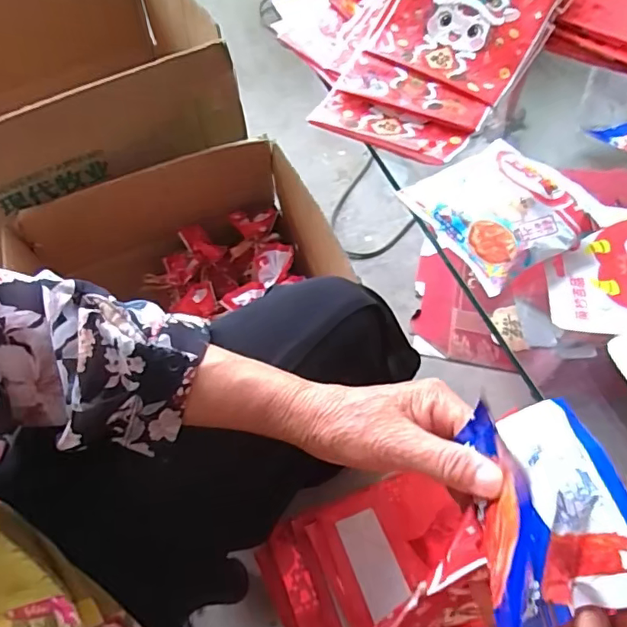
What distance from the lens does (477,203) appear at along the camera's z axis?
40.1 cm

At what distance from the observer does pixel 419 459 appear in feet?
0.92

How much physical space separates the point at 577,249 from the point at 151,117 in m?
0.57

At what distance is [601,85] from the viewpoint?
1041 mm

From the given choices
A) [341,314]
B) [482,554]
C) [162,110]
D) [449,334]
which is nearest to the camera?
[482,554]

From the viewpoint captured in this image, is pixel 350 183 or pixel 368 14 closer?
pixel 368 14

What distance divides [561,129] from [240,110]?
0.77m

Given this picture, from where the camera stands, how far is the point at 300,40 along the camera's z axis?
57.2cm

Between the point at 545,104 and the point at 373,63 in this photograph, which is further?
the point at 545,104

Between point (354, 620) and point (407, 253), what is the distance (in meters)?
0.67

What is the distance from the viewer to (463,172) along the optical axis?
419mm

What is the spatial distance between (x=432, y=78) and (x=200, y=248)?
42.1cm

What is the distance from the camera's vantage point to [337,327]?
371 millimetres

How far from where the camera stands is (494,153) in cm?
42.1

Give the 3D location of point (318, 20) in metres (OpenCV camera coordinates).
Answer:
(0.006, -0.331, 0.590)

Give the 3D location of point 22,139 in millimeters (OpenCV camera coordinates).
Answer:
(-360, -216, 645)

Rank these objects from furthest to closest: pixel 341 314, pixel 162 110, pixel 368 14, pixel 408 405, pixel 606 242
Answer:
pixel 162 110 > pixel 368 14 > pixel 606 242 > pixel 341 314 > pixel 408 405

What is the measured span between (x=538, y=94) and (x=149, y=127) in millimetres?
865

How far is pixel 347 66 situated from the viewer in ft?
1.74

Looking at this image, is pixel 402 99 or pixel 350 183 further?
pixel 350 183

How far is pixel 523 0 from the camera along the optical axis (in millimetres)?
527

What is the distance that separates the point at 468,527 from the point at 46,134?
0.66 meters

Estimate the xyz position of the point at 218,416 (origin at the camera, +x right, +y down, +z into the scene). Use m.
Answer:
(-0.059, 0.064, 0.324)
